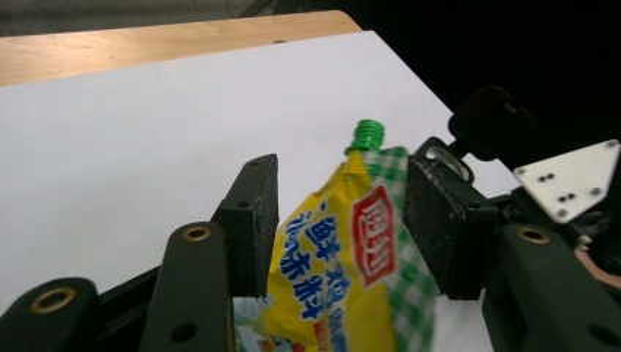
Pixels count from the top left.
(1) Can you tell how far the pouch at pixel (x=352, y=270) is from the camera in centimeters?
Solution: 14.8 cm.
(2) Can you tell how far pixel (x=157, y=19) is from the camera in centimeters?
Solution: 122.7 cm.
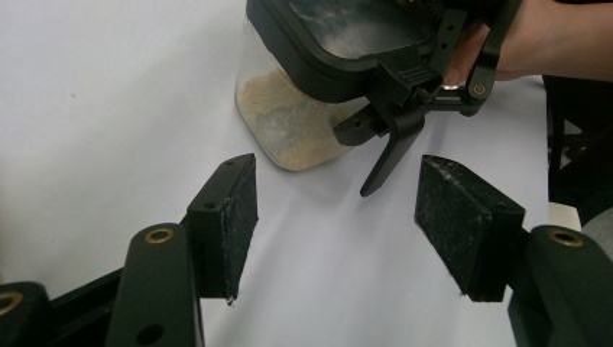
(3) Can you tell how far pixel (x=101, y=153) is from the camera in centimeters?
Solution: 16.5 cm.
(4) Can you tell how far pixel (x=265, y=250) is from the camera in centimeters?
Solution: 16.5 cm.
